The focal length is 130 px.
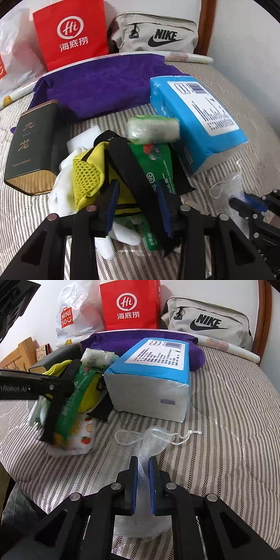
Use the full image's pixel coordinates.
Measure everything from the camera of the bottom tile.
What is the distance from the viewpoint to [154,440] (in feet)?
0.461

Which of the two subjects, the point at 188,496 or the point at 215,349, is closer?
the point at 188,496

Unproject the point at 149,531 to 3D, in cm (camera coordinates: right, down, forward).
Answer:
(0.8, 9.4, 8.2)

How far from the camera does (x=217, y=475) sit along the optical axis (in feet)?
0.354

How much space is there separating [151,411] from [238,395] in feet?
0.584

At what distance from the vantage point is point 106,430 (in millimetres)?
154

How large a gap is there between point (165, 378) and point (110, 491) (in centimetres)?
10.1

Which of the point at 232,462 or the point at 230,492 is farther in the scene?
the point at 232,462

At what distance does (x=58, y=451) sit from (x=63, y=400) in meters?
0.061

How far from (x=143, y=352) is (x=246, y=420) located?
0.579ft

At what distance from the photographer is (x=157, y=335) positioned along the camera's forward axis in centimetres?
36.9

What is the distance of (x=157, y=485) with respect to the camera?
0.079 meters

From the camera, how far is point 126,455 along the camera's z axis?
13.2 centimetres

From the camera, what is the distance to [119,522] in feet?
0.291

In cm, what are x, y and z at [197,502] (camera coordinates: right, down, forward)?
(3.5, 5.0, 6.3)

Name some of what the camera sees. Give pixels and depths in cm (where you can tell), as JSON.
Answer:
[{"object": "white mesh pouch", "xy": [153, 440]}, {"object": "striped bed cover", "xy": [237, 419], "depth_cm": 15.3}, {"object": "blue tissue pack", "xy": [151, 374], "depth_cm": 11.9}]

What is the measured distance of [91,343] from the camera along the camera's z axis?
1.275 feet

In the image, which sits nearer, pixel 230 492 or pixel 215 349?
pixel 230 492
